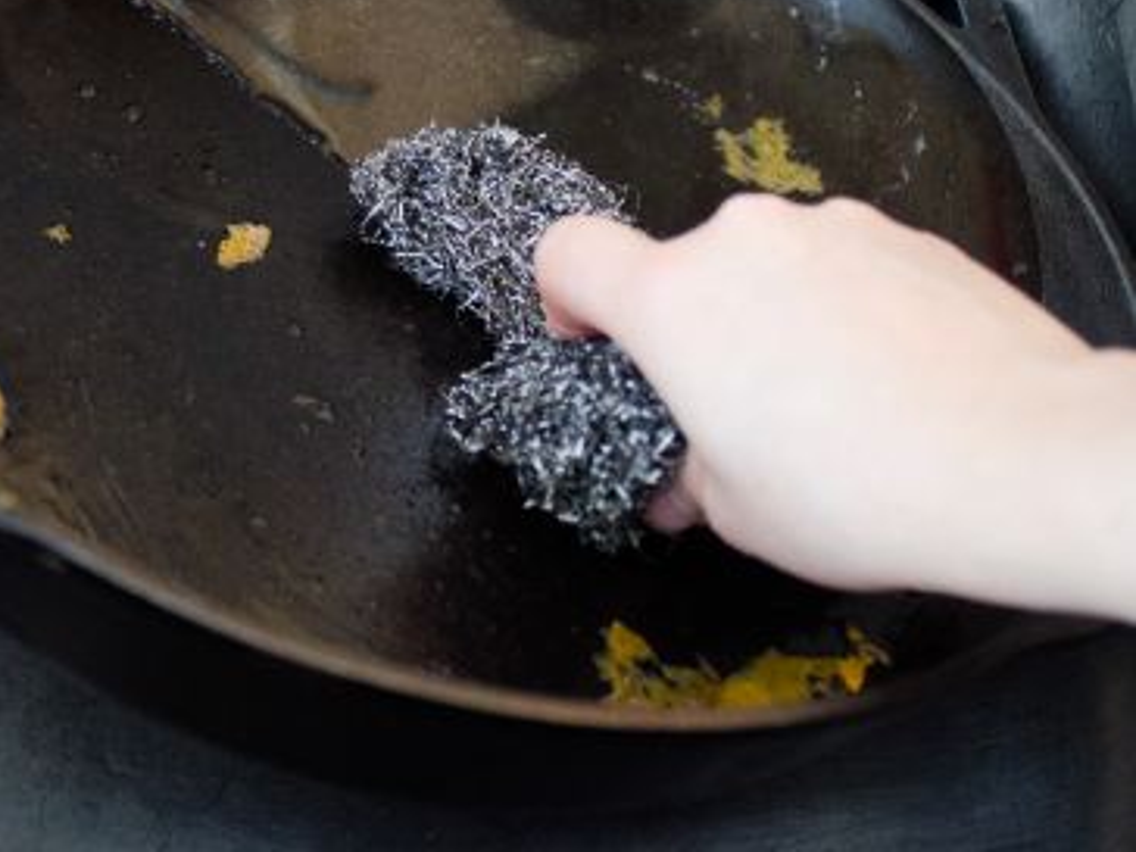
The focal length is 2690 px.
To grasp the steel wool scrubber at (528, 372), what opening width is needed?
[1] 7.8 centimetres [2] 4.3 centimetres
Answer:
2
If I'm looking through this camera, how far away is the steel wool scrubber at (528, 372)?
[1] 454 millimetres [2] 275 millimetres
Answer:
1
